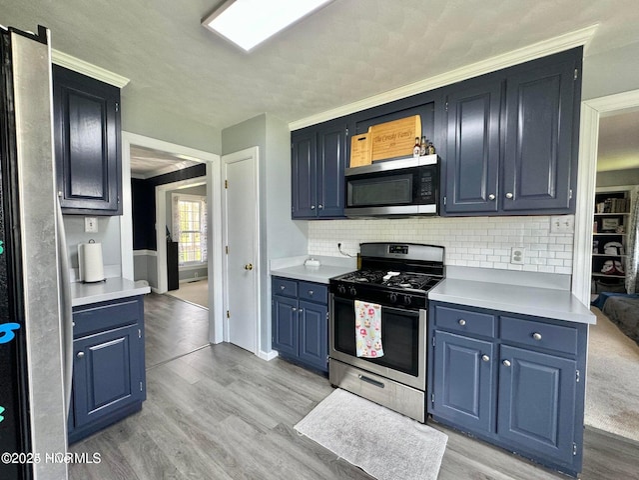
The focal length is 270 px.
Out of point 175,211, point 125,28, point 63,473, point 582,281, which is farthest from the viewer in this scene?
point 175,211

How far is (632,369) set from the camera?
2.52m

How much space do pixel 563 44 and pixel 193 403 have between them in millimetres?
3456

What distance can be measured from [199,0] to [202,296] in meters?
4.85

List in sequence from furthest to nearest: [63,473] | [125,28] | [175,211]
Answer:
[175,211], [125,28], [63,473]

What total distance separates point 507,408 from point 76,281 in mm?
3051

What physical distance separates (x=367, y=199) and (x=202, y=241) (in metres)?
5.76

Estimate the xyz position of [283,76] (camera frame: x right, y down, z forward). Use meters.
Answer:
(-0.27, -1.22, 2.02)

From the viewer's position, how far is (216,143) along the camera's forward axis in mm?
3053

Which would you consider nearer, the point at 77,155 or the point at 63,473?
the point at 63,473

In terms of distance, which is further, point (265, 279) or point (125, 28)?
point (265, 279)

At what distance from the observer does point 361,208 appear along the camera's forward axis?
233cm

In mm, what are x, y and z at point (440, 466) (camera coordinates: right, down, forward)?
(689, 1285, 1534)

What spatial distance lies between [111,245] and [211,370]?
4.65 feet

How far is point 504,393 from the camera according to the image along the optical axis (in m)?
1.59

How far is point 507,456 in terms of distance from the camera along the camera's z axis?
1610 millimetres

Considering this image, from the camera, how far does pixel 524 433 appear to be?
1.54 metres

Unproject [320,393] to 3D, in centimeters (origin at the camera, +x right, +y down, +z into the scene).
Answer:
(1, 126, 222)

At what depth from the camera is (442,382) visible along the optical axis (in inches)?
70.7

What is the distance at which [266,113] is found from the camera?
8.73ft

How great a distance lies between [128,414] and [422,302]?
7.29 ft

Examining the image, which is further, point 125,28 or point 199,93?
point 199,93

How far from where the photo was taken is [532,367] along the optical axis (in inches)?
59.4
